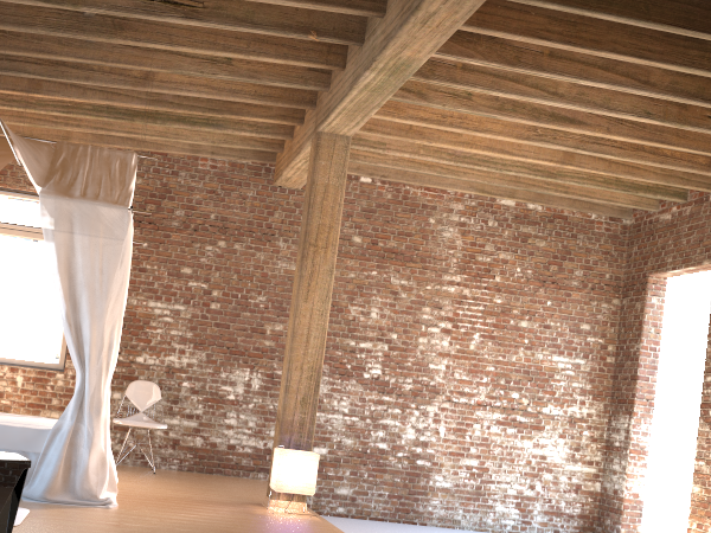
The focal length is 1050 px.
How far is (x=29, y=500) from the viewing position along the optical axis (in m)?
6.90

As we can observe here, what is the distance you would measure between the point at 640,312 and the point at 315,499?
408 cm

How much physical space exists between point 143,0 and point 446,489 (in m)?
6.54

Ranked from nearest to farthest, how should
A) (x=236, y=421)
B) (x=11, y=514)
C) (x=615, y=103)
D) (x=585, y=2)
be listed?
1. (x=11, y=514)
2. (x=585, y=2)
3. (x=615, y=103)
4. (x=236, y=421)

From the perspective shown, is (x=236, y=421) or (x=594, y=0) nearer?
(x=594, y=0)

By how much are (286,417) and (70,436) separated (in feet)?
6.26

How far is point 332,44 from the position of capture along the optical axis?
7.84 m

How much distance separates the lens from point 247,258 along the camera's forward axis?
11.1 meters

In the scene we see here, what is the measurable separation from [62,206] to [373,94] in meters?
2.34

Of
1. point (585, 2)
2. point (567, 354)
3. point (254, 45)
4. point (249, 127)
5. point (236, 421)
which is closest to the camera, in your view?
point (585, 2)

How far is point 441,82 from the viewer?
7998 mm

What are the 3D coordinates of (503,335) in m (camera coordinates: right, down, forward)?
(1.65, 0.78, 11.70)

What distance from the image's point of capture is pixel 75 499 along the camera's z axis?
702 cm

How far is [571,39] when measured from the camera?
6970 millimetres

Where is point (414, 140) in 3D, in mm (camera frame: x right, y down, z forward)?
(532, -1156, 9761)

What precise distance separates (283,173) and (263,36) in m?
2.89

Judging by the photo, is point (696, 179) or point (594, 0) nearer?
point (594, 0)

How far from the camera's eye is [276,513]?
8.02 metres

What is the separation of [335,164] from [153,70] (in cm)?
166

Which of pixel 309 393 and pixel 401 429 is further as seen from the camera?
pixel 401 429

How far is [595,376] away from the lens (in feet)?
39.0

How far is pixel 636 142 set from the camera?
29.6 feet

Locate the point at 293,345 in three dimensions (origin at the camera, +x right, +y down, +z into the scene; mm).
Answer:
(-505, 644, 8500)
